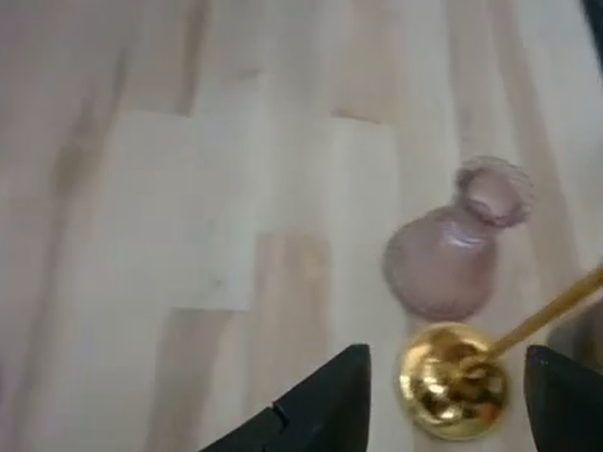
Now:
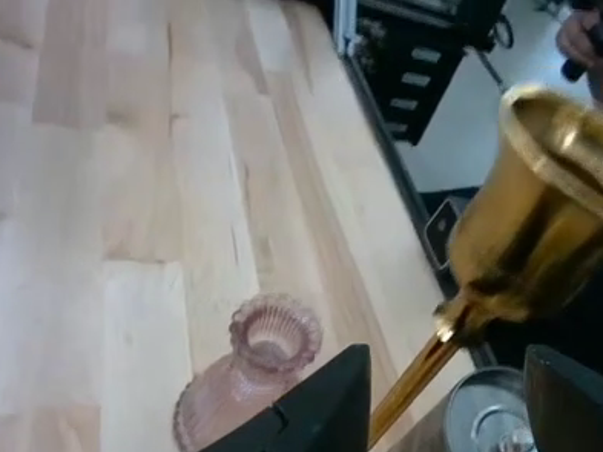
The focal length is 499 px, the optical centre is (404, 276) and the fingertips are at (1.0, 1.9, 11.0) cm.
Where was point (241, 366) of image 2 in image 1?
[456, 217]
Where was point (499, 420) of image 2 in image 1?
out of view
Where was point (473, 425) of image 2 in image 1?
out of view
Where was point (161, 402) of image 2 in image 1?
[375, 244]
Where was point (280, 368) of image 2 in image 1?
[496, 222]
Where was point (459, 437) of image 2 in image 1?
out of view
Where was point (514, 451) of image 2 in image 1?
out of view
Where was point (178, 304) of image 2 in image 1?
[390, 161]
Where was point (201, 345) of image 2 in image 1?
[411, 198]
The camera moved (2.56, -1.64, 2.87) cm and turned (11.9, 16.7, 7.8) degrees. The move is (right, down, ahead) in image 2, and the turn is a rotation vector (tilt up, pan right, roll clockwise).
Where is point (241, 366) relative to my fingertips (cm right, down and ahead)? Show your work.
Match in image 1: (456, 217)
Lens distortion: small
Without the rotation = (456, 217) rotated by (-11.9, -16.7, -7.8) degrees = (308, 325)
Shift in x = 308 - 241 = 67 px
Pixels from centre = 308 - 404 = -96 px
Depth = (focal length · move right - pixels from centre · move ahead) / shift = (499 · 2.56 - (-96) · 2.87) / 67 = (1277.44 - (-275.52)) / 67 = 1552.96 / 67 = 23.2 cm
Right of the camera = (x - centre x) · depth / focal length = (241 - 404) · 23.2 / 499 = -7.6 cm
Down from the camera = (y - centre y) · depth / focal length = (366 - 276) · 23.2 / 499 = 4.2 cm
From the fingertips = (right, down, depth) - fingertips = (-7.6, 4.2, 23.2) - (1.0, 1.9, 11.0) = (-8.6, 2.3, 12.2) cm
Between the fingers? no
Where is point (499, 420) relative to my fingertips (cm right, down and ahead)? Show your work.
Match in image 1: out of view, so can't triangulate
Depth by eye ≈ 24.9 cm
Right of the camera = (x - centre x) · depth / focal length = (499 - 404) · 24.9 / 499 = 4.7 cm
Down from the camera = (y - centre y) · depth / focal length = (420 - 276) · 24.9 / 499 = 7.2 cm
From the fingertips = (right, down, depth) - fingertips = (4.7, 7.2, 24.9) - (1.0, 1.9, 11.0) = (3.7, 5.3, 13.9) cm
Between the fingers? no
